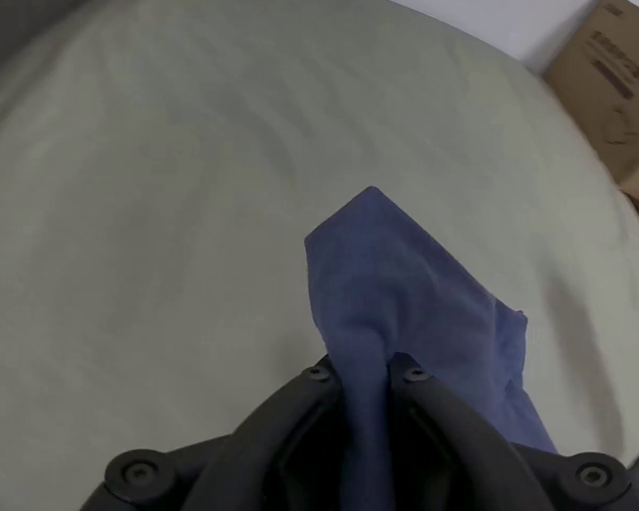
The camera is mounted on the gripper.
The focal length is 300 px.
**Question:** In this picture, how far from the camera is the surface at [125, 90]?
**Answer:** 11.1 inches

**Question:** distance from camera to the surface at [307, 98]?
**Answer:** 13.3 inches

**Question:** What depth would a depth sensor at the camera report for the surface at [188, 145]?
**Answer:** 10.6 inches

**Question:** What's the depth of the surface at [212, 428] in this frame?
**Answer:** 7.0 inches

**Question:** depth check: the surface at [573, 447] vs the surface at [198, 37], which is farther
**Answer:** the surface at [198, 37]

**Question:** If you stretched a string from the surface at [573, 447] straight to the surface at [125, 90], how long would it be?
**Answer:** 26.1 inches

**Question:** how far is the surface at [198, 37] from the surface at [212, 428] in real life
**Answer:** 19.5 inches

